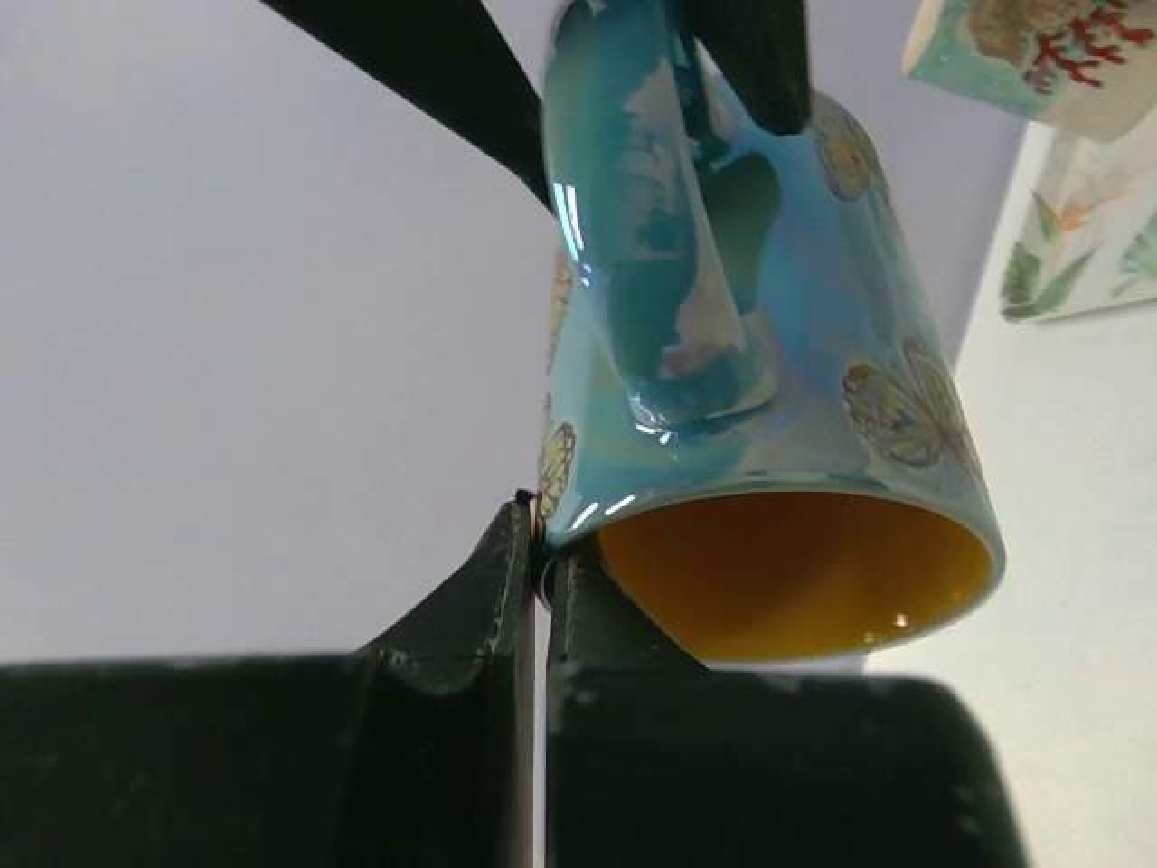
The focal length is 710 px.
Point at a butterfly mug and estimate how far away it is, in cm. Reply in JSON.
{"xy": [761, 456], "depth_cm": 10.4}
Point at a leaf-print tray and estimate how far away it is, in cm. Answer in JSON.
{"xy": [1081, 254], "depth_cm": 45.0}
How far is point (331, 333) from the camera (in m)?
0.609
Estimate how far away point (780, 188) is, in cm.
12.5
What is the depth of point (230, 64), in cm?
60.3
